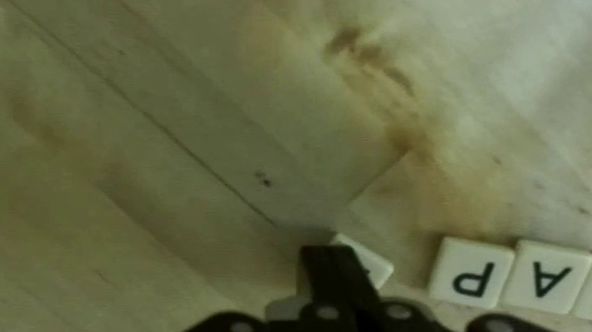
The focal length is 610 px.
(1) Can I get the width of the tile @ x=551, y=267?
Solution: I'd put it at 18 mm.
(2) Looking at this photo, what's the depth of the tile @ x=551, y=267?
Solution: Roughly 162 mm.
